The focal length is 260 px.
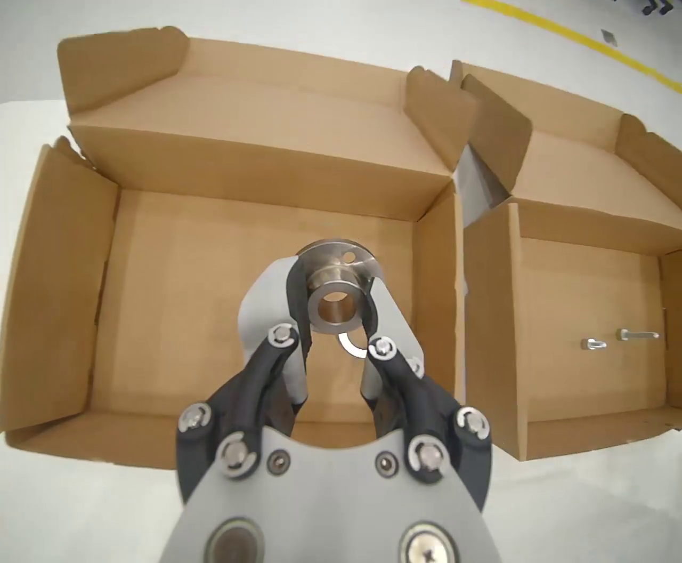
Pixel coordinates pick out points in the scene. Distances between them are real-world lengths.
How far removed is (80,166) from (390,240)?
0.912 ft

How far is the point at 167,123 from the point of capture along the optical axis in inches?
7.60

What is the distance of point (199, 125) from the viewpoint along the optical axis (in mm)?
199

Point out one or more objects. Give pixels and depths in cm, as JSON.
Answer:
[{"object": "silver flanged metal bushing", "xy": [341, 257], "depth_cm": 12.8}]

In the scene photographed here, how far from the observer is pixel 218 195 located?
0.801 feet

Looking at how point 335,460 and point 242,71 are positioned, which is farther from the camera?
point 242,71

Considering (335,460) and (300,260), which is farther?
(300,260)

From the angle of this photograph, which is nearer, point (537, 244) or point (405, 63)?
point (537, 244)

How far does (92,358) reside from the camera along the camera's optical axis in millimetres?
209

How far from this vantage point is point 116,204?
229 mm

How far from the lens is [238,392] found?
2.83 inches

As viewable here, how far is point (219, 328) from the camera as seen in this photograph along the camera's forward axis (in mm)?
230

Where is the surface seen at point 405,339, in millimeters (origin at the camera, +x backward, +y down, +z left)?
(-97, 20, -28)

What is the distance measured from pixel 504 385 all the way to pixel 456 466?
0.181 m

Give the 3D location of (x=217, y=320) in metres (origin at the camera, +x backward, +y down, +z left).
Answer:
(-0.231, 0.032, 0.105)

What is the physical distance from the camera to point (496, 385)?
212 millimetres

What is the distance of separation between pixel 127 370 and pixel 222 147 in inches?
8.15

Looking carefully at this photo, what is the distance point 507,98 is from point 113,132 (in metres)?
0.464
